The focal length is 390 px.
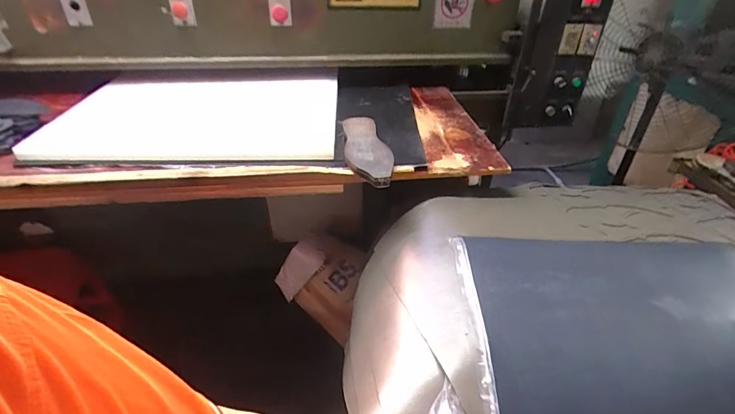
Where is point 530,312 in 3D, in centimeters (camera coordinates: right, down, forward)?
(25.5, 16.5, 60.5)

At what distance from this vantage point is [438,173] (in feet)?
2.922

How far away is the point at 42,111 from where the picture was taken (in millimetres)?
1012

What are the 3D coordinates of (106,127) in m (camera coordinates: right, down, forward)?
(-0.938, -0.285, 1.386)

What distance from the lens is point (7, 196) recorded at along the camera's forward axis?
0.777m

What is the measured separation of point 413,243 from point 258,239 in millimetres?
980

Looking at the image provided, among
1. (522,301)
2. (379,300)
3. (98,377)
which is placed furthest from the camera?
(379,300)

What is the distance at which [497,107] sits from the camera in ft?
4.567

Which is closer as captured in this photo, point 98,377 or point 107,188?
point 98,377

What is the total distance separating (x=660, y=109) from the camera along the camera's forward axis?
1472 millimetres

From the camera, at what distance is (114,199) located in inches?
31.64

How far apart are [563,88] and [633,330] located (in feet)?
3.320

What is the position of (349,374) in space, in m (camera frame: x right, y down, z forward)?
(-0.033, 0.305, 0.703)

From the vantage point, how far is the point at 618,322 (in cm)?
59.3

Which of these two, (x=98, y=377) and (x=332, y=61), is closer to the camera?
(x=98, y=377)

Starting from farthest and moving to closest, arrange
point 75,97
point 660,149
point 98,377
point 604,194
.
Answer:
1. point 660,149
2. point 75,97
3. point 604,194
4. point 98,377

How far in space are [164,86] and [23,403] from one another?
4.159 ft

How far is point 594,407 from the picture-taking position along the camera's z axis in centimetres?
54.0

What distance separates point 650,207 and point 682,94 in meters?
0.845

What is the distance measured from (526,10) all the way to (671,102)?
2.118 feet

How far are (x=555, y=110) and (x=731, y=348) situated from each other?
0.998m

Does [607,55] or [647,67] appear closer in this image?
[647,67]

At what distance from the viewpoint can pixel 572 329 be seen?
0.590 metres
